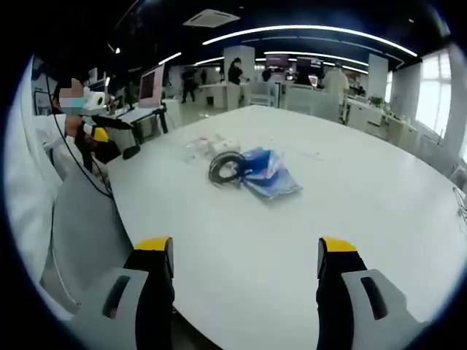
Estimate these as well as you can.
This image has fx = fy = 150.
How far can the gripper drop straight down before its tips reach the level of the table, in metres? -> Roughly 0.142 m.
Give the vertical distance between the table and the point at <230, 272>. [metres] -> Roughly 0.000 m.
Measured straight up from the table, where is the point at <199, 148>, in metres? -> Roughly 0.032 m.
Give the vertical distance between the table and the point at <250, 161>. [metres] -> Roughly 0.042 m.
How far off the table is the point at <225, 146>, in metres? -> Roughly 0.048 m.
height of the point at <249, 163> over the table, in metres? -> Roughly 0.037 m.
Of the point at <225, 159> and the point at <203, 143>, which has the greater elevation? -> The point at <203, 143>.
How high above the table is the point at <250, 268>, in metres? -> Roughly 0.000 m.
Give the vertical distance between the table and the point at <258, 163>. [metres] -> Roughly 0.048 m.
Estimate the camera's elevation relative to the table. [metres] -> Roughly 0.261 m.
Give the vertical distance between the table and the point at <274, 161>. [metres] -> Roughly 0.068 m.
